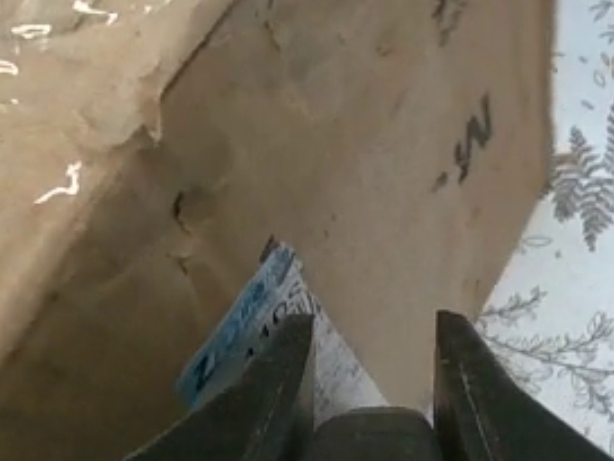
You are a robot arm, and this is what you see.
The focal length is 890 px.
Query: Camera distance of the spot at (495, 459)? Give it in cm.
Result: Approximately 8.6 cm.
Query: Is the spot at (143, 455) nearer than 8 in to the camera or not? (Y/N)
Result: Y.
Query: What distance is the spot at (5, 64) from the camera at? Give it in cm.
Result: Approximately 10.2 cm.
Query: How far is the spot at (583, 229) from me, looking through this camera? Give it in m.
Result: Approximately 0.295 m.
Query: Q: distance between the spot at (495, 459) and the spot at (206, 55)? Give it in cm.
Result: Approximately 5.2 cm.
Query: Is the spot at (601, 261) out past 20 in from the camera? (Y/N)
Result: N.
